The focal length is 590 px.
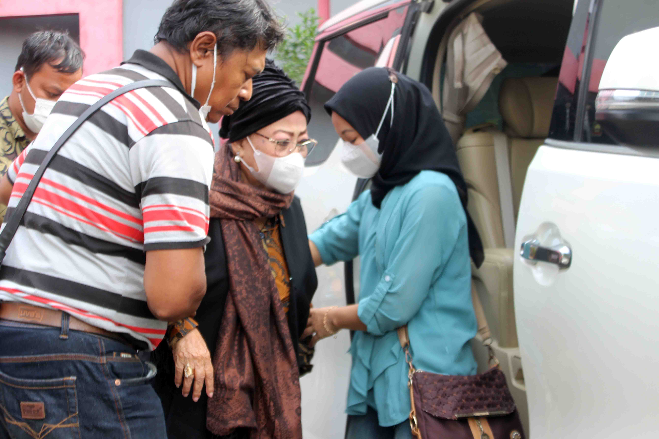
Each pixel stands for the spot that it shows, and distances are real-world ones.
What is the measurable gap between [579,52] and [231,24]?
850 millimetres

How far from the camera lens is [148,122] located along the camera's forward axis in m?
1.19

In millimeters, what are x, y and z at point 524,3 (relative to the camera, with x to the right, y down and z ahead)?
(744, -827, 2273)

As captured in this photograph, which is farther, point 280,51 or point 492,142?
point 280,51

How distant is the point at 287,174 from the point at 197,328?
65cm

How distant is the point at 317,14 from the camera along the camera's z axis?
7.07 m

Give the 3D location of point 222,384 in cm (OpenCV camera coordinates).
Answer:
(-31, 48, 173)

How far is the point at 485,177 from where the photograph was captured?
7.76 ft

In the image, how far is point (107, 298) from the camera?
3.99 feet

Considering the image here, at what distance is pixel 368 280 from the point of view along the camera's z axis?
2010 millimetres

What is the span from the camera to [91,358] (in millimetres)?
1185

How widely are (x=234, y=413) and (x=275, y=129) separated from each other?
94 cm

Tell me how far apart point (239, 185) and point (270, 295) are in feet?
1.20

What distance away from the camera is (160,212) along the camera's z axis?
1.15 m

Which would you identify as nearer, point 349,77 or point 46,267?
point 46,267

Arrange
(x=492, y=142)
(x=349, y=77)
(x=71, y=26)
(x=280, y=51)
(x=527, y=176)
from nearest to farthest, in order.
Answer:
(x=527, y=176), (x=492, y=142), (x=349, y=77), (x=280, y=51), (x=71, y=26)

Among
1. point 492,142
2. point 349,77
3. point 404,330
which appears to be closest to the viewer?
point 404,330

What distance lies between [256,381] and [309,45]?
426cm

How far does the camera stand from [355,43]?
111 inches

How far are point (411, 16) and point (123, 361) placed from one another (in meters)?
1.69

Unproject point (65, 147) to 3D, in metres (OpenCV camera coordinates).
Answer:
(-0.54, -0.15, 1.21)

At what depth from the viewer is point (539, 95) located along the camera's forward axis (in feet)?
8.13

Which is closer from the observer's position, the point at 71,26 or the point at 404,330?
the point at 404,330
